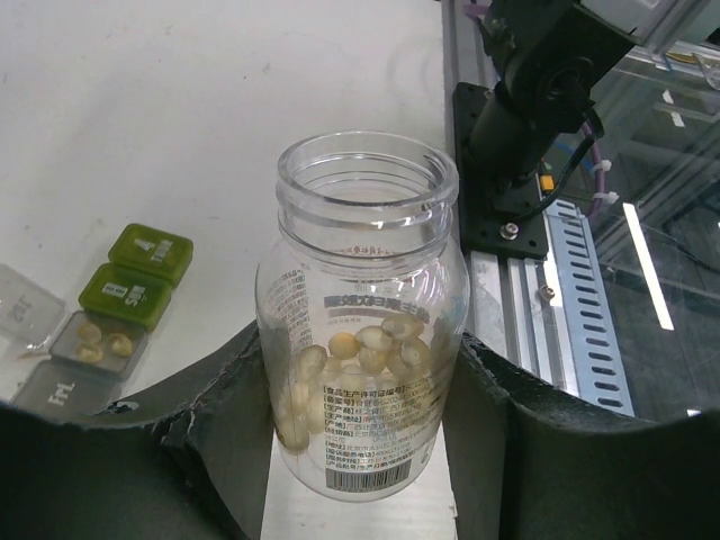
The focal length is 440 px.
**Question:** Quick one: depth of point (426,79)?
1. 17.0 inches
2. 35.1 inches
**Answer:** 1

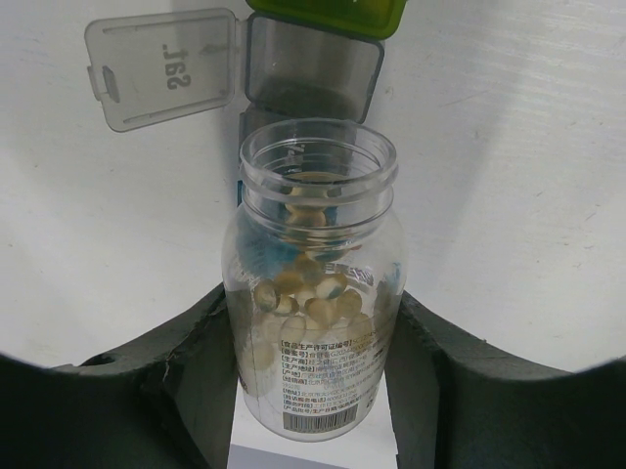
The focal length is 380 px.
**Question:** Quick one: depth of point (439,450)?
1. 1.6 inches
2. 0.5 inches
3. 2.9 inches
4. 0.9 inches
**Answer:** 3

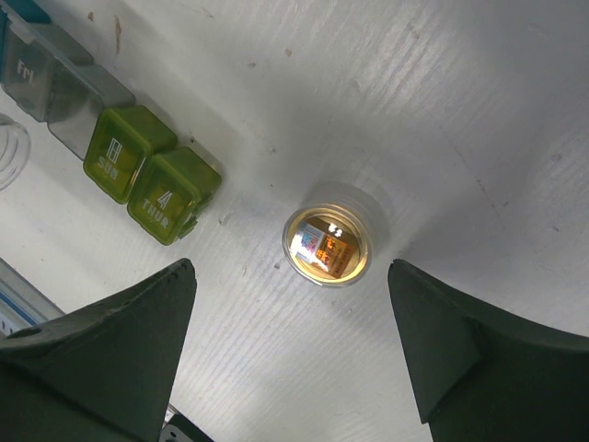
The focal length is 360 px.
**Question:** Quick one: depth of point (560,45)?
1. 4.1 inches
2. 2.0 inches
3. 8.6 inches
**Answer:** 1

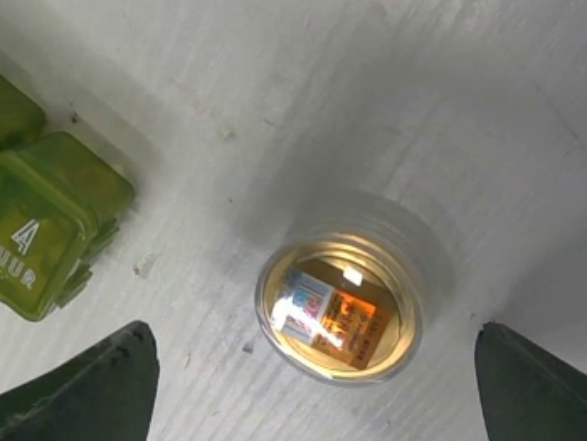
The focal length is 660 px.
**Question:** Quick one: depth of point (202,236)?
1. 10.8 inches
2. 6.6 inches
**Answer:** 2

